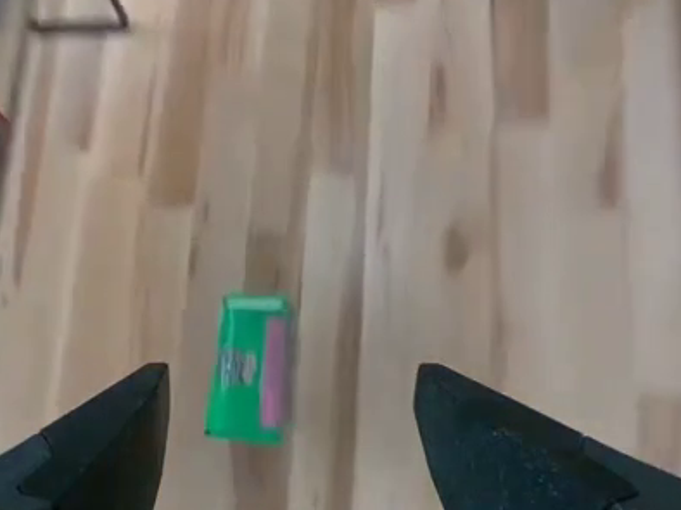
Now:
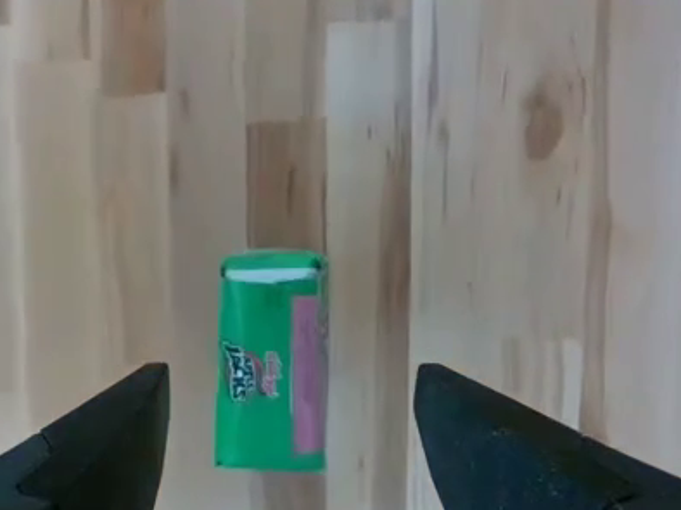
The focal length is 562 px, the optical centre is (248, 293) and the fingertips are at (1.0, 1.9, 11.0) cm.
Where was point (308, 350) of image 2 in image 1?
[276, 354]
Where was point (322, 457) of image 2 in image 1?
[281, 439]
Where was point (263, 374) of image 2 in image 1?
[244, 367]
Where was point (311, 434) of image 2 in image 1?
[273, 414]
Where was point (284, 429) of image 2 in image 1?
[255, 408]
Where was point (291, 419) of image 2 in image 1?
[260, 401]
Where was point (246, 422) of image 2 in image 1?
[229, 401]
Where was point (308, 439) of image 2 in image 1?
[270, 417]
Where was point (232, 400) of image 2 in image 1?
[221, 383]
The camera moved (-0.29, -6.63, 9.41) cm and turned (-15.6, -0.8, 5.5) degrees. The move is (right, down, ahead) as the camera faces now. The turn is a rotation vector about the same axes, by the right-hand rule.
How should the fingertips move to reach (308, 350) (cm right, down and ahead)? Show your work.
Match in image 1: (276, 354)
Lens distortion: small
Corrected for the turn = (276, 354) rotated by (15.6, 0.8, -5.5) degrees = (283, 197)
Disparity in y = 197 - 350 = -153 px
Pixels from centre = 197 - 293 = -96 px
Depth = (focal length * move down - pixels from centre * move ahead) / disparity = (562 * (-6.63) - (-96) * 9.41) / (-153) = (-3726.06 - (-903.36)) / (-153) = -2822.7 / (-153) = 18.4 cm
Right of the camera = (x - centre x) * depth / focal length = (308 - 248) * 18.4 / 562 = 2.0 cm
Down from the camera = (y - centre y) * depth / focal length = (350 - 293) * 18.4 / 562 = 1.9 cm
From the fingertips = (right, down, depth) - fingertips = (2.0, 1.9, 18.4) - (1.0, 1.9, 11.0) = (1.0, 0.0, 7.4) cm
Between the fingers? no
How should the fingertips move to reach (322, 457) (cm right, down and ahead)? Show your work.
Match in image 1: (281, 439)
Lens distortion: small
Corrected for the turn = (281, 439) rotated by (15.6, 0.8, -5.5) degrees = (294, 279)
Disparity in y = 279 - 457 = -178 px
Pixels from centre = 279 - 293 = -14 px
Depth = (focal length * move down - pixels from centre * move ahead) / disparity = (562 * (-6.63) - (-14) * 9.41) / (-178) = (-3726.06 - (-131.74)) / (-178) = -3594.32 / (-178) = 20.2 cm
Right of the camera = (x - centre x) * depth / focal length = (322 - 248) * 20.2 / 562 = 2.7 cm
Down from the camera = (y - centre y) * depth / focal length = (457 - 293) * 20.2 / 562 = 5.9 cm
From the fingertips = (right, down, depth) - fingertips = (2.7, 5.9, 20.2) - (1.0, 1.9, 11.0) = (1.7, 4.0, 9.2) cm
Between the fingers? no
